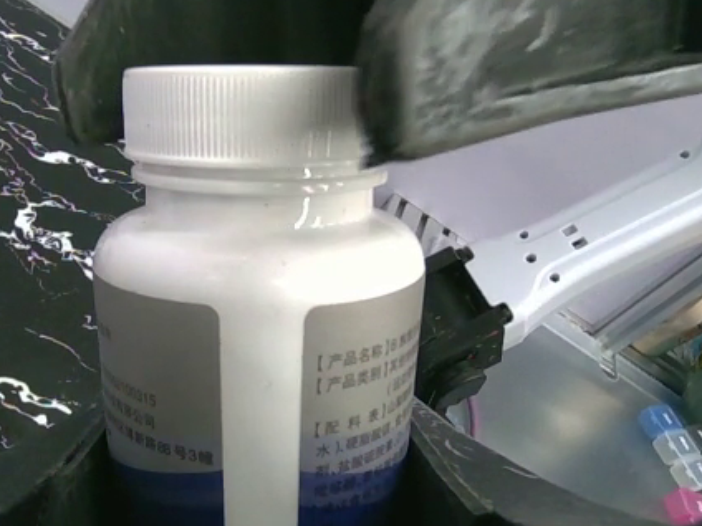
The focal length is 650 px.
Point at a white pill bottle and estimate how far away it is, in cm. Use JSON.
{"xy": [257, 293], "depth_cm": 7.8}
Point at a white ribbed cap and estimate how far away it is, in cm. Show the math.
Location: (206, 116)
Endpoints: (245, 66), (245, 167)
Size in pixels = 167 - 66 = 101 px
Real size ~ 1.1 cm
Depth = focal length * real size / size in pixels = 650 * 1.1 / 101 = 7.1 cm
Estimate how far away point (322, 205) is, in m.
0.08
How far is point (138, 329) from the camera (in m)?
0.09
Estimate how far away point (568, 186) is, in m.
0.68
